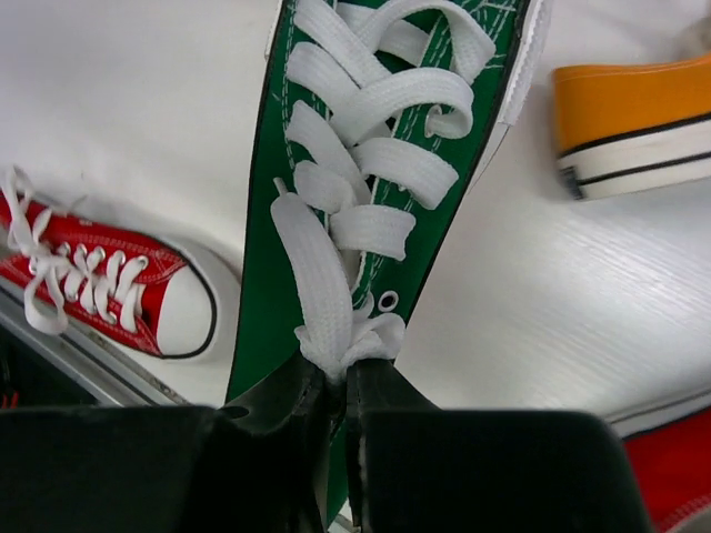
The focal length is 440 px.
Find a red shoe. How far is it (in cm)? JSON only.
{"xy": [144, 291], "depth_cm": 29.1}
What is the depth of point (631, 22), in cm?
25.1
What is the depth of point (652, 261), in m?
0.256
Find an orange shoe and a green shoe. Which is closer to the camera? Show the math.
Orange shoe: pixel (633, 124), depth: about 20.0 cm
Green shoe: pixel (373, 143), depth: about 11.9 cm
Comparison: 11.9 < 20.0
Closer: green shoe
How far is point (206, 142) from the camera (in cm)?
32.3
